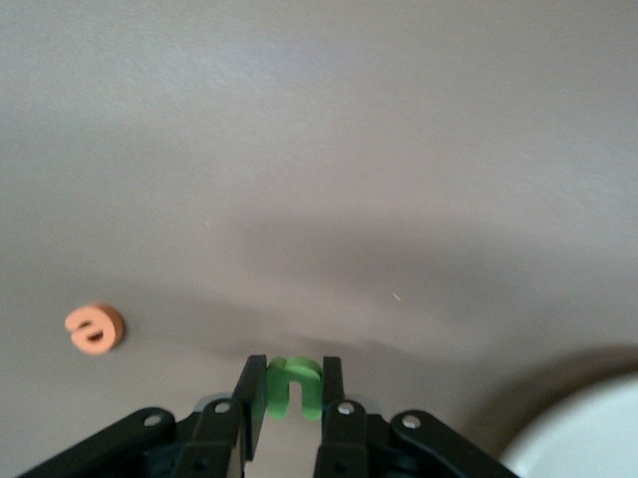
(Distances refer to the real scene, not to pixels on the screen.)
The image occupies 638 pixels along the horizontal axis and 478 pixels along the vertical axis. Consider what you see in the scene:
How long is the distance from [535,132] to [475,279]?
0.07m

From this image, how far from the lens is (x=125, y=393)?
0.21 metres

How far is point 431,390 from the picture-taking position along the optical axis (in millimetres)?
203

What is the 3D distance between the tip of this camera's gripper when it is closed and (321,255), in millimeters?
61

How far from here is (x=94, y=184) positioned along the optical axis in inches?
7.49

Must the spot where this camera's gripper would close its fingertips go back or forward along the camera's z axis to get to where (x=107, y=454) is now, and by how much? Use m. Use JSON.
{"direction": "back", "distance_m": 0.067}

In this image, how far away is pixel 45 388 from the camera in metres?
0.21

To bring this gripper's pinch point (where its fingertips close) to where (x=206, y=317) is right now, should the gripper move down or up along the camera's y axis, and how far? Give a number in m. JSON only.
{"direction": "up", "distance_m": 0.020}

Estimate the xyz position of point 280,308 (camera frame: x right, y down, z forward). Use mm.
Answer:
(-21, 35, 199)

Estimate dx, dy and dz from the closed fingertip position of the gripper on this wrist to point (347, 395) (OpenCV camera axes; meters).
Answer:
(0.025, 0.024, 0.043)

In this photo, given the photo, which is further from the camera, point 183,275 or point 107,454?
point 183,275

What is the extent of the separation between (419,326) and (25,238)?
207 mm

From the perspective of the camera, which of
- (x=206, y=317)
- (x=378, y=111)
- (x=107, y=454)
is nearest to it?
(x=107, y=454)

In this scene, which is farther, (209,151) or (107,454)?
(209,151)

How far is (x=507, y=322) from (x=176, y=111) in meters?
0.19

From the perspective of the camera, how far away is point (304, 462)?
0.21 metres

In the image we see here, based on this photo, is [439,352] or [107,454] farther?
[439,352]

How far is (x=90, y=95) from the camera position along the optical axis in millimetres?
183

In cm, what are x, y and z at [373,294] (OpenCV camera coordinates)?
(2.6, 2.7, 19.6)

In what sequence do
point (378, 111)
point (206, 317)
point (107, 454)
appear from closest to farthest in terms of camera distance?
point (107, 454), point (378, 111), point (206, 317)

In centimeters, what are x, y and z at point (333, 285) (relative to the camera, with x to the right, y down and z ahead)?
(0.6, 2.3, 19.5)

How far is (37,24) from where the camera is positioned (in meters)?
0.18

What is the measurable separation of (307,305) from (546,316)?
12.1cm

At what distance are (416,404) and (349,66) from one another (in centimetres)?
17.5

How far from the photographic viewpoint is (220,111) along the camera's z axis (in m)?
0.18

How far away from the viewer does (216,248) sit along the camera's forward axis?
194mm

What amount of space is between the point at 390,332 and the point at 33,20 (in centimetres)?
22.7
